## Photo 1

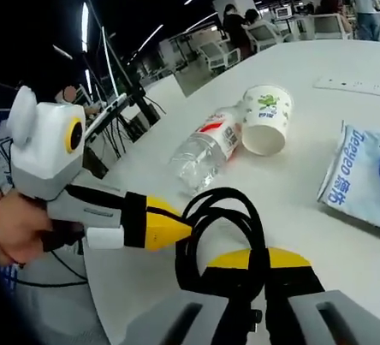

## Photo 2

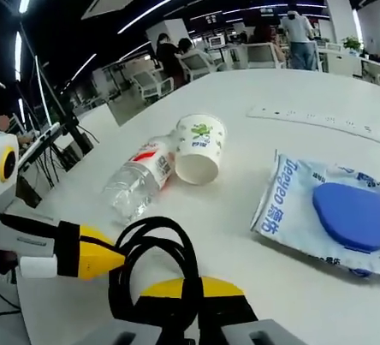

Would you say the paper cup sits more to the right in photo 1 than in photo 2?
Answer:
Yes
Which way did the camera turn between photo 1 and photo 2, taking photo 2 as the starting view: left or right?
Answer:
Left
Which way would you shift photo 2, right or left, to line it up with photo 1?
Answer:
Right
